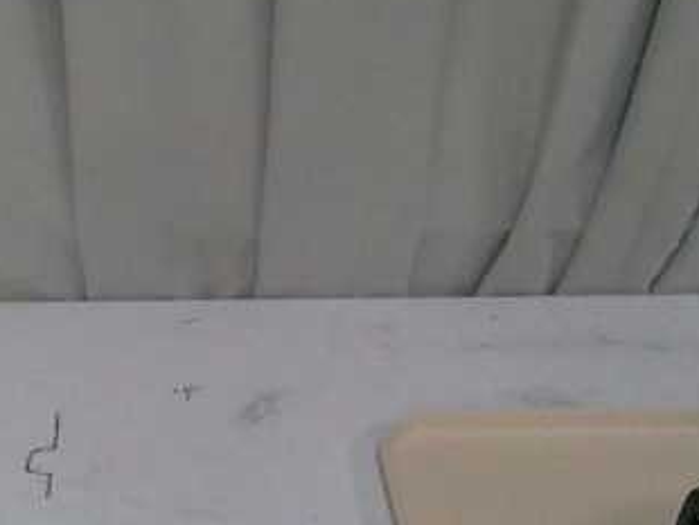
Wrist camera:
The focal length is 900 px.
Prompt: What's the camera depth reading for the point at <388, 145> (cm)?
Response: 56.8 cm

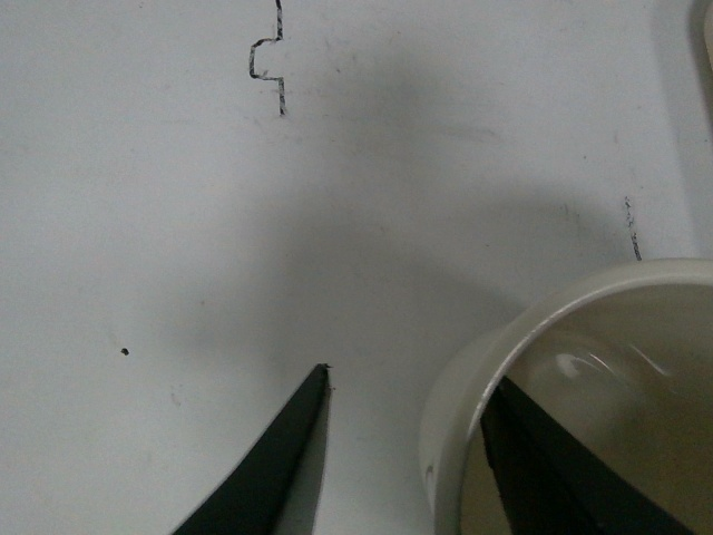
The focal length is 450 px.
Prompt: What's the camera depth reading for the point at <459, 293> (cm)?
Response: 16.8 cm

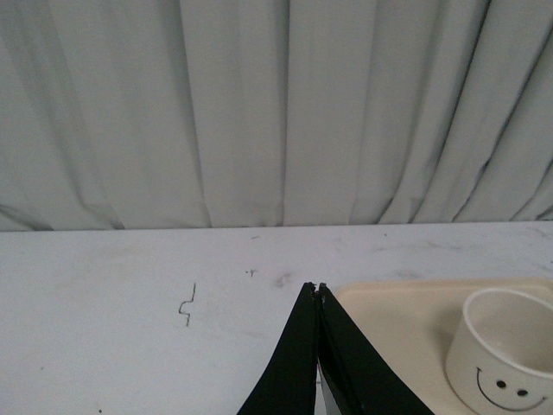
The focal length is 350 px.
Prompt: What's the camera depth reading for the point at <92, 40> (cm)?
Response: 37.9 cm

